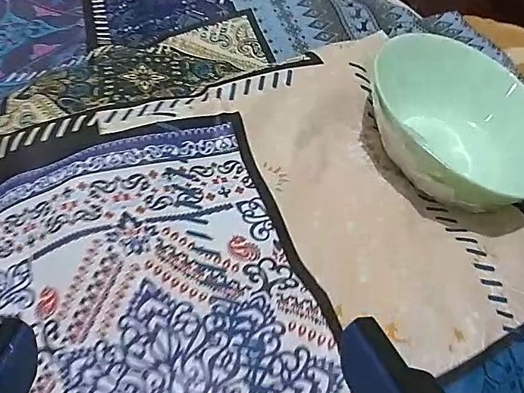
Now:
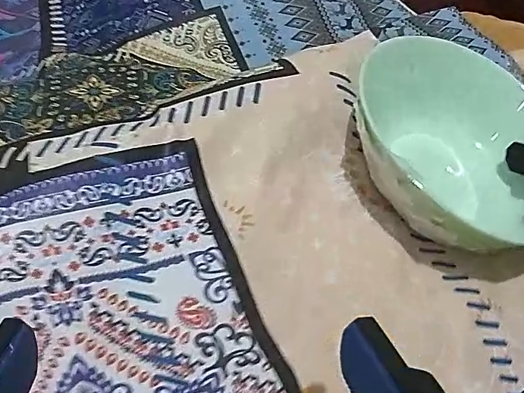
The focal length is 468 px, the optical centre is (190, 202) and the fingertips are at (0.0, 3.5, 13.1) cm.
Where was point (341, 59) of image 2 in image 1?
[358, 53]
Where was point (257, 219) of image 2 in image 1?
[292, 177]
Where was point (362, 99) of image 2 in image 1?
[376, 84]
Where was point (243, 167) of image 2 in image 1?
[279, 136]
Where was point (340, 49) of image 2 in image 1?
[357, 45]
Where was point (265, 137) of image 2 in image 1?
[296, 113]
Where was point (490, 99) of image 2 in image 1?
[487, 88]
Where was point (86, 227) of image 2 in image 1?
[151, 179]
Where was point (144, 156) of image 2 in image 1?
[197, 124]
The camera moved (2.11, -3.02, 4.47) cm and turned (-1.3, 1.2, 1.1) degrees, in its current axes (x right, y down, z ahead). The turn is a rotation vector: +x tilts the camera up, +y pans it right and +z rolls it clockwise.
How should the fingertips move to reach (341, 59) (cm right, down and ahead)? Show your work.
In image 1: (358, 53)
Lens distortion: too large to triangulate
Depth ≈ 27.4 cm
Right of the camera ≈ 9.5 cm
Down from the camera ≈ -9.0 cm
From the fingertips = (right, down, depth) - fingertips = (9.5, -9.0, 27.4) - (0.0, 3.5, 13.1) = (9.5, -12.5, 14.3) cm
Would the fingertips close on that exact spot? no
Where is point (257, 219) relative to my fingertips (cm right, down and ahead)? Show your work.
In image 1: (292, 177)
Lens distortion: small
Without the rotation = (292, 177) rotated by (1.3, -1.2, -1.1) degrees = (281, 165)
Shift in y = 165 - 219 = -54 px
Pixels from centre = 165 - 202 = -37 px
Depth = (focal length × move down - pixels from centre × move ahead) / shift = (468 × (-3.02) - (-37) × 4.47) / (-54) = (-1413.36 - (-165.39)) / (-54) = -1247.97 / (-54) = 23.1 cm
Right of the camera = (x - centre x) × depth / focal length = (257 - 190) × 23.1 / 468 = 3.3 cm
Down from the camera = (y - centre y) × depth / focal length = (219 - 202) × 23.1 / 468 = 0.8 cm
From the fingertips = (right, down, depth) - fingertips = (3.3, 0.8, 23.1) - (0.0, 3.5, 13.1) = (3.3, -2.7, 10.0) cm
Would the fingertips close on that exact spot? no
